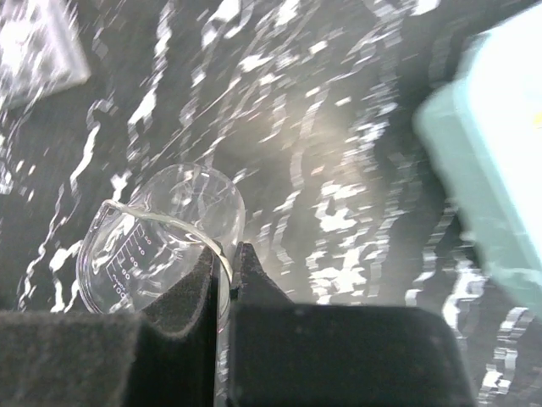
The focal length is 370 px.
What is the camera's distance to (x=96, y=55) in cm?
30.5

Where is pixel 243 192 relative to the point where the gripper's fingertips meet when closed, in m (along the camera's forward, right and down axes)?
(0.174, -0.008, -0.028)

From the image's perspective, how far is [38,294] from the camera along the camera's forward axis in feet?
1.096

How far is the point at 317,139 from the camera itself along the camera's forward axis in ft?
1.035

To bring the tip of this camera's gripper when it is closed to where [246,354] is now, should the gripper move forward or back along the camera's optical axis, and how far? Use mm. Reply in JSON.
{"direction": "back", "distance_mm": 117}

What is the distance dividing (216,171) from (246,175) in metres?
0.027

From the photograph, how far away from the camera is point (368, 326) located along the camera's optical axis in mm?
34

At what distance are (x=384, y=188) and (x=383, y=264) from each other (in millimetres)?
67

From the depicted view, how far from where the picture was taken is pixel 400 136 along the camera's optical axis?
0.315 metres

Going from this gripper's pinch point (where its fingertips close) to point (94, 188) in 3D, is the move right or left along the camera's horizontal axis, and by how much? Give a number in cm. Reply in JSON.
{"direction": "left", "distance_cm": 14.2}

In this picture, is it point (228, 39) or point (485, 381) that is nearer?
point (228, 39)

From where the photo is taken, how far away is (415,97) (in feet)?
1.021

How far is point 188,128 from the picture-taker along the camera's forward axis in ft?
1.029

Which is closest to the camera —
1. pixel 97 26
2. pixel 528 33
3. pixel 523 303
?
pixel 528 33

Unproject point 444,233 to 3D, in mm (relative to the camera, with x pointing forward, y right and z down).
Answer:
(327, 150, 26)

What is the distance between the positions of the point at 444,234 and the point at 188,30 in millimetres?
279

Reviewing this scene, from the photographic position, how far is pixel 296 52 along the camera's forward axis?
30.6 centimetres

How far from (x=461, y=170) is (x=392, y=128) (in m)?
0.074

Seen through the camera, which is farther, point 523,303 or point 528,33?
point 523,303

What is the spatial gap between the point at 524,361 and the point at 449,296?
0.094 m

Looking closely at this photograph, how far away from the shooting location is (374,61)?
0.307 metres

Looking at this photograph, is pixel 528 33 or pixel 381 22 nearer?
pixel 528 33

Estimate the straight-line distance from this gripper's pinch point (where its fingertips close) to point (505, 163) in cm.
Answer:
13.4

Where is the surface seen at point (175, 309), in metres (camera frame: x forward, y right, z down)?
(0.080, -0.021, 0.023)

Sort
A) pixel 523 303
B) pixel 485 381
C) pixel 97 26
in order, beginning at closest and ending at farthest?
pixel 523 303, pixel 97 26, pixel 485 381

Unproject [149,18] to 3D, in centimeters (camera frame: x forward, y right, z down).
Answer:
(30.1, -10.2, -15.5)

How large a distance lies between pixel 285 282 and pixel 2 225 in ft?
0.879
